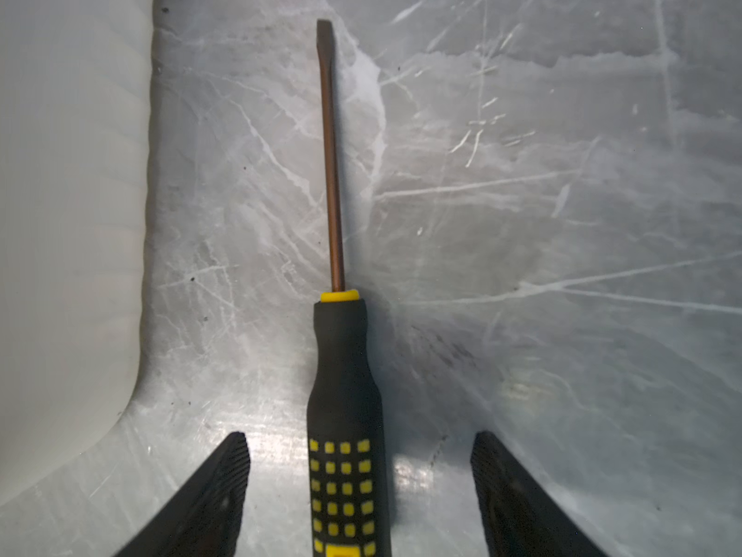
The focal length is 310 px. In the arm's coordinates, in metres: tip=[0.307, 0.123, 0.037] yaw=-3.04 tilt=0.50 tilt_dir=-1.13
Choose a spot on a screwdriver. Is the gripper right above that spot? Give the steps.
Screwdriver: at (344, 380)
Going straight down, the gripper lands at: (363, 447)
Offset right in the image ≈ -0.006 m
Offset up in the image ≈ 0.017 m
Image right, in the arm's axes = (cos(yaw), sin(yaw)) = (cos(-3.04), sin(-3.04)) = (-0.995, -0.101)
Image up, in the arm's axes = (-sin(yaw), cos(yaw)) = (0.101, -0.995)
Move = offset right × image right + offset up × image up = -0.006 × (-0.995, -0.101) + 0.017 × (0.101, -0.995) = (0.008, -0.016) m
Goal = tip + move = (0.307, 0.123) + (0.008, -0.016) = (0.315, 0.107) m
Length of the move = √(0.008² + (-0.016)²) = 0.018 m
Lined up (within 0.02 m)? 0.018 < 0.02, so yes
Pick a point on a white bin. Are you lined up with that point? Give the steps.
White bin: at (52, 241)
Going straight down, the gripper lands at: (363, 447)
Offset right in the image ≈ -0.085 m
Offset up in the image ≈ 0.058 m
Image right, in the arm's axes = (cos(yaw), sin(yaw)) = (cos(-3.04), sin(-3.04)) = (-0.995, -0.101)
Image up, in the arm's axes = (-sin(yaw), cos(yaw)) = (0.101, -0.995)
Move = offset right × image right + offset up × image up = -0.085 × (-0.995, -0.101) + 0.058 × (0.101, -0.995) = (0.090, -0.049) m
Goal = tip + move = (0.307, 0.123) + (0.090, -0.049) = (0.397, 0.074) m
Length of the move = √(0.090² + (-0.049)²) = 0.102 m
Lined up (within 0.02 m)? 0.102 ≥ 0.02, so no
